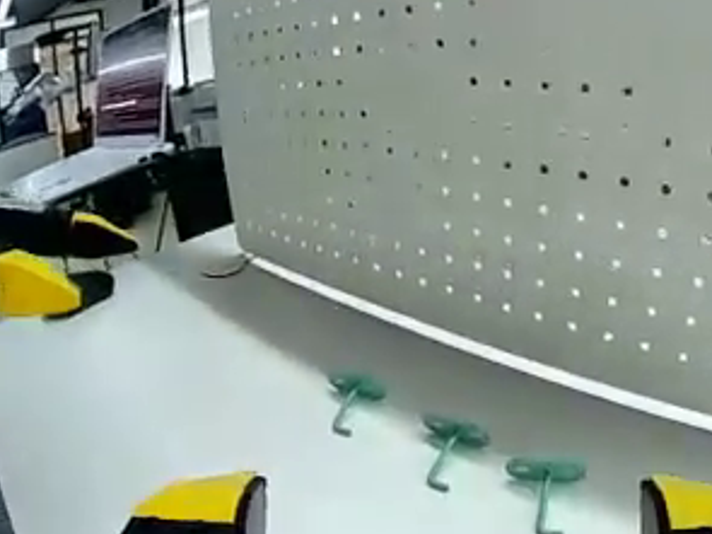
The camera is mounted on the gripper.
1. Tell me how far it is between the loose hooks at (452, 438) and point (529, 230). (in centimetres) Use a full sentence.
The loose hooks at (452, 438) and point (529, 230) sit about 14 cm from each other.
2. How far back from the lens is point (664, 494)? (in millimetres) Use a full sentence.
In this image, the depth of point (664, 494) is roughly 79 mm.
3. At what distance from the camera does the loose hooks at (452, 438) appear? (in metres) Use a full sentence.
The camera sees the loose hooks at (452, 438) at a depth of 0.30 m.
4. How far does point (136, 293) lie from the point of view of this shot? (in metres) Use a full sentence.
The camera sees point (136, 293) at a depth of 0.57 m.
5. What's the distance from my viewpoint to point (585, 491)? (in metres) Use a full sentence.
Seen from the camera, point (585, 491) lies at a depth of 0.25 m.
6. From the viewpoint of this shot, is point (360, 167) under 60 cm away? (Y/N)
Y.
